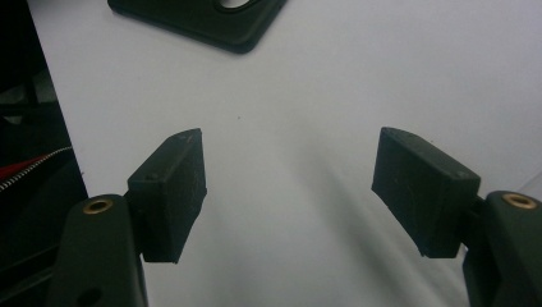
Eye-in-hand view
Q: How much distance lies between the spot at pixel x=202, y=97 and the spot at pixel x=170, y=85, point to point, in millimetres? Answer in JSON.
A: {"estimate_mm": 32}
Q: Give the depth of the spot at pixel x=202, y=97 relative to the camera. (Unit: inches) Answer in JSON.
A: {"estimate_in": 7.6}
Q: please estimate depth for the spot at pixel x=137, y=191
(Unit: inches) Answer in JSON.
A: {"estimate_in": 2.7}
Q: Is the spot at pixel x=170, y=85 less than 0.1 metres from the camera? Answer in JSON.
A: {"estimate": false}
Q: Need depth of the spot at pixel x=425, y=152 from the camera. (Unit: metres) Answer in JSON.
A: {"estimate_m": 0.081}
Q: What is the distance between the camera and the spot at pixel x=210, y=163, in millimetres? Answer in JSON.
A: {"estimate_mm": 172}
